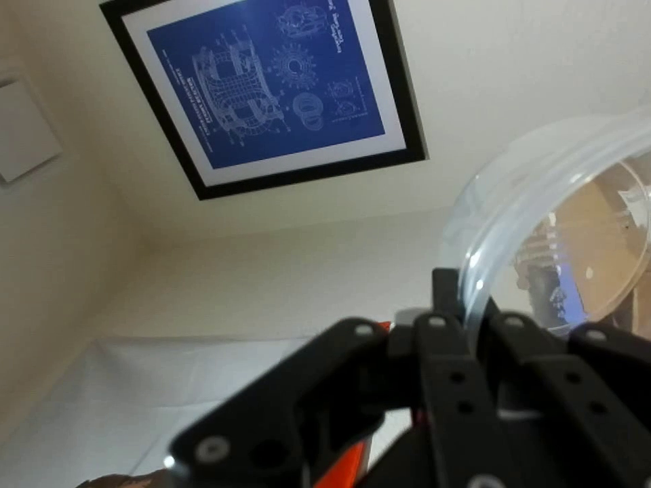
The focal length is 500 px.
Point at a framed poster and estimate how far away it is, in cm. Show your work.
Pixel: (272, 76)
Opposite edges: (149, 101), (402, 56)
Apparent span = √((402 - 149)² + (101 - 56)²) = 257 px
Actual span ≈ 75.2 cm
Distance = focal length × actual span / apparent span = 500 × 75.2 / 257 = 146.3 cm
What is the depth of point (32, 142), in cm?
138.2
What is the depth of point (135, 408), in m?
1.099
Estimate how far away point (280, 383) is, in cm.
10.2
